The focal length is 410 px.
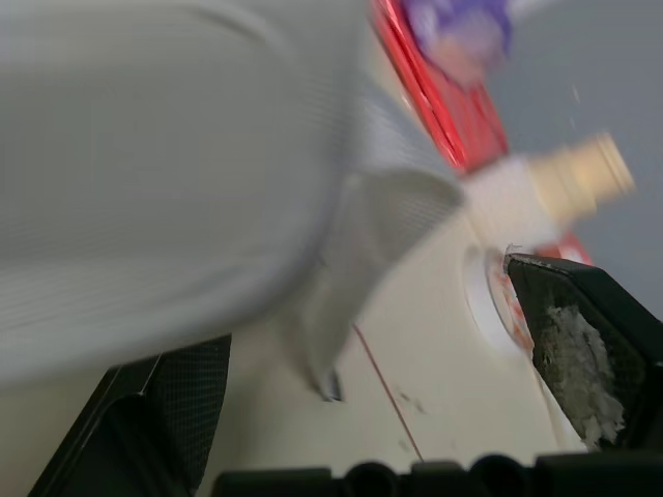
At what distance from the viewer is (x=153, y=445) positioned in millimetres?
64

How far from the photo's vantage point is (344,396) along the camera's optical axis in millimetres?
147

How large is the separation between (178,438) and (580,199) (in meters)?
0.340

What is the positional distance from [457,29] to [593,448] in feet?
1.247

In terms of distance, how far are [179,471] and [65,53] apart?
137mm

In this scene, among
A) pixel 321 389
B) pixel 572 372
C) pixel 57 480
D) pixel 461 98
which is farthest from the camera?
pixel 461 98

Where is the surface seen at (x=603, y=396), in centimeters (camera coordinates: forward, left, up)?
(6.6, -4.5, -2.4)

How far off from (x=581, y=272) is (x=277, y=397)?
90 mm

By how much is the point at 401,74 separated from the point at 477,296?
20.8cm

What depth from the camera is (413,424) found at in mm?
175

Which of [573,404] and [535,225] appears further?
[535,225]

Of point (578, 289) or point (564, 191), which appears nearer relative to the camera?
point (578, 289)

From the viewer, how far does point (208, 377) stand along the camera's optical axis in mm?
80

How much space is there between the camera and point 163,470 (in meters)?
0.066

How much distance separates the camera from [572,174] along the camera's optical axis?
12.32 inches

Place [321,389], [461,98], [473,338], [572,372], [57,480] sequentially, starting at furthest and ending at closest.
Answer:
[461,98], [473,338], [321,389], [572,372], [57,480]

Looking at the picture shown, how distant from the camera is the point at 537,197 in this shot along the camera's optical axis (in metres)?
0.315

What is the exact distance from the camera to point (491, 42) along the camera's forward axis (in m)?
0.377

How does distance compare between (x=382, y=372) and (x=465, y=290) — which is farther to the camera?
(x=465, y=290)

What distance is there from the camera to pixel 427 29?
0.360m

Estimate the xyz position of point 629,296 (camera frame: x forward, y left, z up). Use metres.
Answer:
(0.068, -0.051, -0.008)

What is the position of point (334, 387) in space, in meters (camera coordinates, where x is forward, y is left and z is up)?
(0.142, 0.000, -0.049)

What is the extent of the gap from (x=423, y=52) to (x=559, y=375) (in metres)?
0.355
